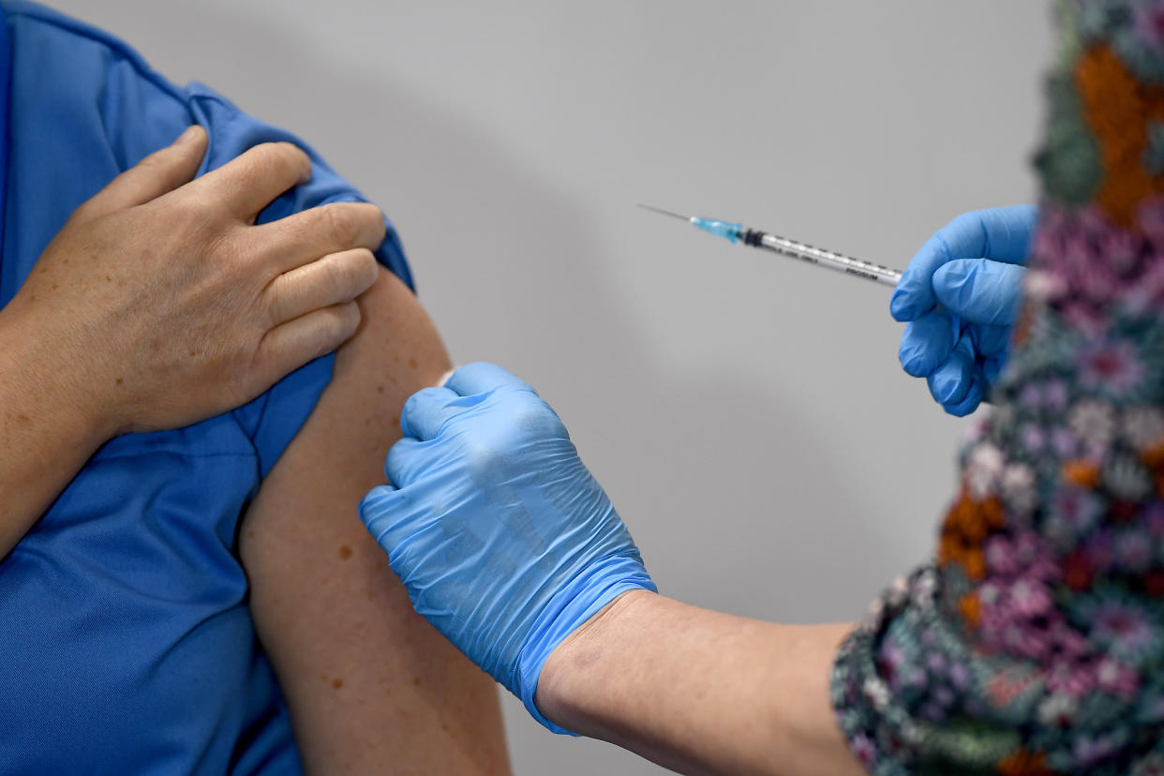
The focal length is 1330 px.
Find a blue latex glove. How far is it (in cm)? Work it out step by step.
Pixel: (499, 525)
Endpoints: (443, 389), (566, 731)
Span in pixels = √((566 − 443)² + (731 − 389)²) = 363 px
Real span ≈ 15.4 cm
Distance = focal length × real span ÷ span in pixels = 1330 × 15.4 ÷ 363 = 56.4 cm
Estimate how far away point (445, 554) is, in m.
0.56
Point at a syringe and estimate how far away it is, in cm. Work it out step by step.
Pixel: (790, 248)
Endpoints: (639, 206), (900, 278)
Span in pixels = √((900 − 639)² + (278 − 206)²) = 271 px
Real span ≈ 13.0 cm
Distance = focal length × real span ÷ span in pixels = 1330 × 13.0 ÷ 271 = 63.8 cm
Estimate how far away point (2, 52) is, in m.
0.56
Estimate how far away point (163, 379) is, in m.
0.54
